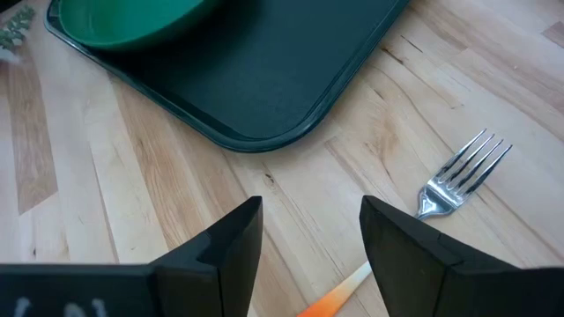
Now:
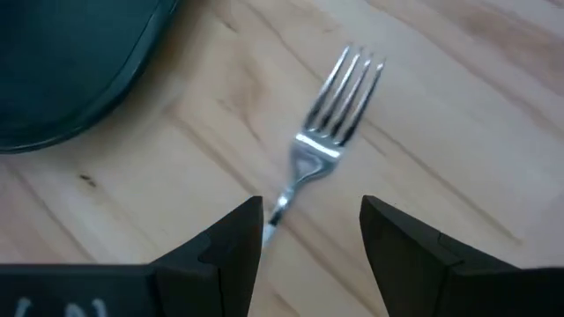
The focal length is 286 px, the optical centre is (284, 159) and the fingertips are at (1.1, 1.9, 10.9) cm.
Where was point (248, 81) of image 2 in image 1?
[387, 133]
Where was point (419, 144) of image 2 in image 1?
[528, 211]
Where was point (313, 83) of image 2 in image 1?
[438, 143]
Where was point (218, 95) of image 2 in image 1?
[364, 139]
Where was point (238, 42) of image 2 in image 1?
[383, 105]
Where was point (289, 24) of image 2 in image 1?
[423, 98]
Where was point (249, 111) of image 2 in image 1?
[385, 154]
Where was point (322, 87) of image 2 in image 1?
[455, 153]
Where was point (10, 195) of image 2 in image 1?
[223, 176]
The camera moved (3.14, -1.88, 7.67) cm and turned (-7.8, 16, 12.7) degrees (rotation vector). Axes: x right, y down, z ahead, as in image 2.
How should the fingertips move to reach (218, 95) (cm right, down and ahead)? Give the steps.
Match in image 1: (364, 139)
Lens distortion: small
Corrected for the turn = (364, 139) rotated by (7.8, -16, -12.7) degrees = (273, 92)
Disparity in x = 273 − 218 = 55 px
Pixels from centre = 273 − 284 = -11 px
Depth = (focal length × move right − pixels from centre × move ahead) / disparity = (286 × 3.14 − (-11) × 7.67) / 55 = (898.04 − (-84.37)) / 55 = 982.41 / 55 = 17.9 cm
Right of the camera = (x − centre x) × depth / focal length = (218 − 284) × 17.9 / 286 = -4.1 cm
Down from the camera = (y − centre y) × depth / focal length = (95 − 159) × 17.9 / 286 = -4.0 cm
From the fingertips = (right, down, depth) − fingertips = (-4.1, -4.0, 17.9) − (1.1, 1.9, 10.9) = (-5.2, -5.9, 7.0) cm
Between the fingers? no
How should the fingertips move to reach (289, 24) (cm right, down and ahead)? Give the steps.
Match in image 1: (423, 98)
Lens distortion: small, but there's too little parallax to triangulate reliably
Depth by eye ≈ 18.5 cm
Right of the camera = (x − centre x) × depth / focal length = (289 − 284) × 18.5 / 286 = 0.3 cm
Down from the camera = (y − centre y) × depth / focal length = (24 − 159) × 18.5 / 286 = -8.7 cm
From the fingertips = (right, down, depth) − fingertips = (0.3, -8.7, 18.5) − (1.1, 1.9, 10.9) = (-0.8, -10.6, 7.6) cm
Between the fingers? no
